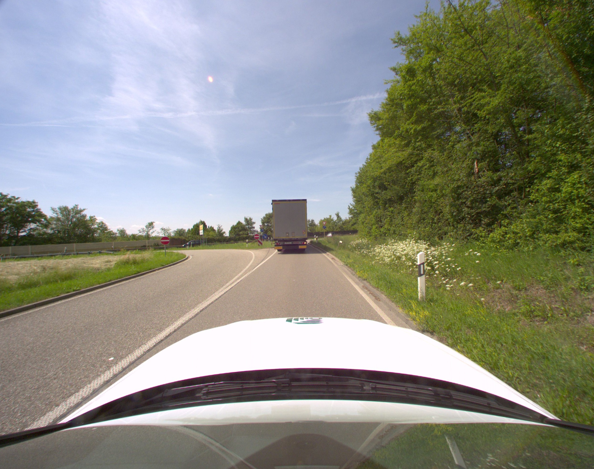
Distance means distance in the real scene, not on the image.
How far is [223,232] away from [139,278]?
2171 inches

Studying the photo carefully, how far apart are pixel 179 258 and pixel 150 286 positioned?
8.25 meters

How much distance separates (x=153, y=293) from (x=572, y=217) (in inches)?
405

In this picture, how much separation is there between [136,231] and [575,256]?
59516mm

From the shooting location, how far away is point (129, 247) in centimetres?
4184

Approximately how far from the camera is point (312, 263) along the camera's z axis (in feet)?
36.9

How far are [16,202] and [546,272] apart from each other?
6421 cm

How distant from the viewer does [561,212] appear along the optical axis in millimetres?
5017

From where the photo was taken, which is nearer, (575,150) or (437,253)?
(575,150)

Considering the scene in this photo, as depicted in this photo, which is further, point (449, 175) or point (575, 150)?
point (449, 175)

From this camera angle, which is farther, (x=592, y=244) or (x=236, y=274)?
(x=236, y=274)

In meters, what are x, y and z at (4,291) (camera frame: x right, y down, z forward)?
(-8.53, 1.66, 6.40)

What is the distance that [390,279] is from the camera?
6.07m

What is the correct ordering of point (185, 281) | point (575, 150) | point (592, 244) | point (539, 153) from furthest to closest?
point (185, 281) → point (539, 153) → point (575, 150) → point (592, 244)

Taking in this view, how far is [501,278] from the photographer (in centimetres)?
528

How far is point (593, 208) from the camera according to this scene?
454 cm

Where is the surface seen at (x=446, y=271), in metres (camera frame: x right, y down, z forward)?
(4.49, 1.16, 6.87)

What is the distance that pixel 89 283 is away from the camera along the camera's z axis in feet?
22.5

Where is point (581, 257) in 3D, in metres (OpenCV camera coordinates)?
(5.50, 0.47, 4.36)

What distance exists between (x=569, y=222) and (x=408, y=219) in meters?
8.31

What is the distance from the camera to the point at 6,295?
17.6 ft

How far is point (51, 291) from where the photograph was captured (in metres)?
5.95

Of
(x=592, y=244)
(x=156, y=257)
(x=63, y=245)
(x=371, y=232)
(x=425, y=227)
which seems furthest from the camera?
(x=63, y=245)
